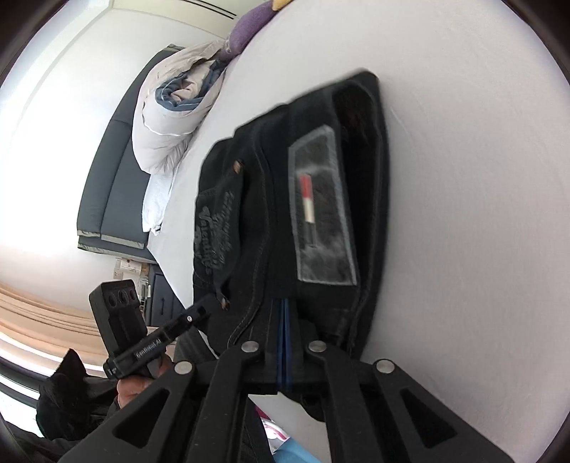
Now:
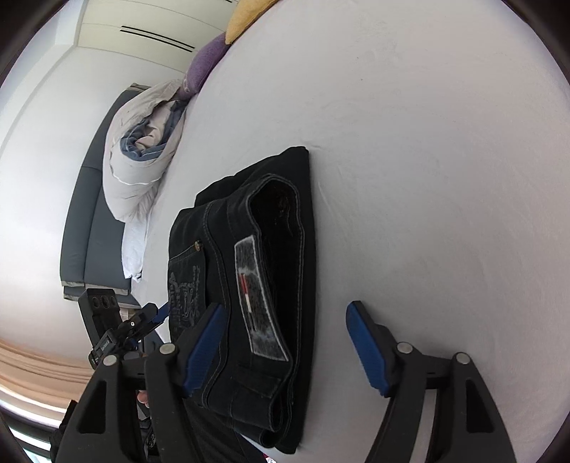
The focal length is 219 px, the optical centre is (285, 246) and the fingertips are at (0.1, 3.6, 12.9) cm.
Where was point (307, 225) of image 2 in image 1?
[384, 134]
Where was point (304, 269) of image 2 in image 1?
[381, 175]
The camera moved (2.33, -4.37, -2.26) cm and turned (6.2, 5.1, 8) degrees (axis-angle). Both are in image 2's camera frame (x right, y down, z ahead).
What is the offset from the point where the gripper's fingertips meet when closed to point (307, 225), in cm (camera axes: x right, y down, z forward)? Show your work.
In image 1: (384, 134)
Lens distortion: too large to triangulate
Depth by eye ≈ 14.4 cm
Right of the camera = (x - centre x) · depth / focal length = (307 - 285) · 14.4 / 219 = 1.4 cm
Down from the camera = (y - centre y) · depth / focal length = (225 - 246) · 14.4 / 219 = -1.4 cm
From the fingertips = (right, down, depth) - fingertips = (1.4, -1.4, 14.4) - (0.1, 3.6, 12.9) = (1.3, -5.0, 1.5) cm
Between the fingers? no
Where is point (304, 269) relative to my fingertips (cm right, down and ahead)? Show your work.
In image 1: (381, 175)
Lens distortion: too large to triangulate
Depth by eye ≈ 13.7 cm
Right of the camera = (x - centre x) · depth / focal length = (304 - 285) · 13.7 / 219 = 1.2 cm
Down from the camera = (y - centre y) · depth / focal length = (269 - 246) · 13.7 / 219 = 1.4 cm
From the fingertips = (right, down, depth) - fingertips = (1.2, 1.4, 13.7) - (0.1, 3.6, 12.9) = (1.1, -2.2, 0.8) cm
Between the fingers? no
